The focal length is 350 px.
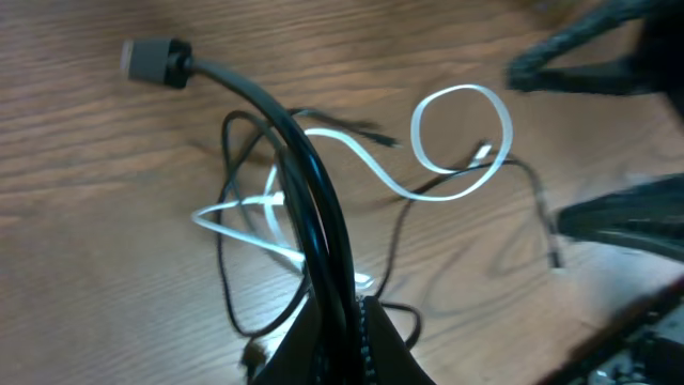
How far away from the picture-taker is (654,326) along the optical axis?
44.8 cm

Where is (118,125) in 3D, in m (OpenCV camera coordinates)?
(-0.183, -0.054, 0.279)

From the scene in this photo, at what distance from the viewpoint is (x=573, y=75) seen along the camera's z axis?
0.589 ft

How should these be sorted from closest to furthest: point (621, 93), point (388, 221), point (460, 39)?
point (621, 93) < point (388, 221) < point (460, 39)

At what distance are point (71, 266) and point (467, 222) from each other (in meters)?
0.370

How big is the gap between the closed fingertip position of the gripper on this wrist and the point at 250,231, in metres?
0.232

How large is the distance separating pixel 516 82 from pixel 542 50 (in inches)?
0.72

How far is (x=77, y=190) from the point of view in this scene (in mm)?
270

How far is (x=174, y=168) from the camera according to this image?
0.292 metres

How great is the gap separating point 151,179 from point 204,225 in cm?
5.7

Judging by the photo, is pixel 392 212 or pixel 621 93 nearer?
pixel 621 93

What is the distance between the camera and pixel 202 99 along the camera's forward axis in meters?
0.298

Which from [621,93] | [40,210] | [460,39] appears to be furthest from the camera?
[460,39]

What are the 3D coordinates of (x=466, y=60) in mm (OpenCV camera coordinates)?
(135, -147, 383)

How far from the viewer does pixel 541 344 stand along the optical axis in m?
0.420

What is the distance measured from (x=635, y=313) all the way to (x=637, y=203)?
1.642ft

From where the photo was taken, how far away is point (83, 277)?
0.272 metres

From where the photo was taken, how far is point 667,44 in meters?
0.162

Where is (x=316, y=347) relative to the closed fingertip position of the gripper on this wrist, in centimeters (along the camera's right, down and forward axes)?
(-0.5, -0.2, -2.5)

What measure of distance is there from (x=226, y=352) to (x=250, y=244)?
3.83 inches

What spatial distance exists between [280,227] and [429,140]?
0.179m

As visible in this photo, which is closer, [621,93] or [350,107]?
[621,93]

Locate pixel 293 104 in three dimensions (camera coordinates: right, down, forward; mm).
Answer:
(-48, -82, 323)

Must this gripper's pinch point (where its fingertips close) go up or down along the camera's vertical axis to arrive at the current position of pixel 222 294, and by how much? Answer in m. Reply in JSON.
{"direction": "down", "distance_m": 0.056}

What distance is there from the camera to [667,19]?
0.154m

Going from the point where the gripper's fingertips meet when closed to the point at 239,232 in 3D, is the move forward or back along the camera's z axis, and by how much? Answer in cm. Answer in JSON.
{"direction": "forward", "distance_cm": 21.4}
